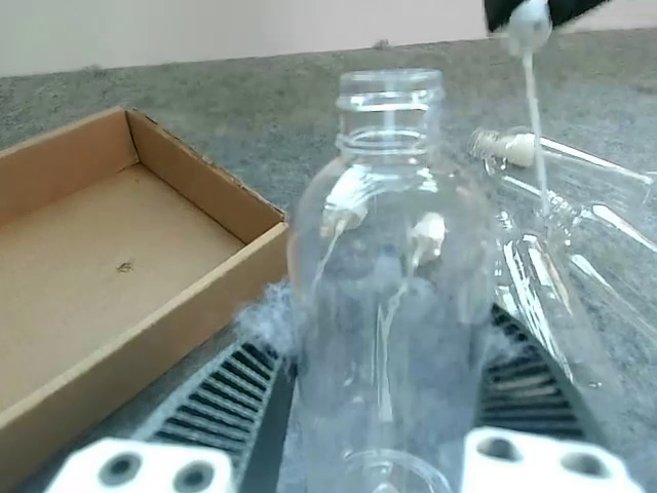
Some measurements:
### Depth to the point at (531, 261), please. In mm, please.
around 274 mm

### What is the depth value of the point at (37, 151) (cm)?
around 26.2 cm

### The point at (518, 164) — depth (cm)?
around 33.3 cm

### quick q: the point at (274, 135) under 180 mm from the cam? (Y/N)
N

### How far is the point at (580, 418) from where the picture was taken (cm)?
around 8.5 cm

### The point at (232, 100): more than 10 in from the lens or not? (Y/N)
Y

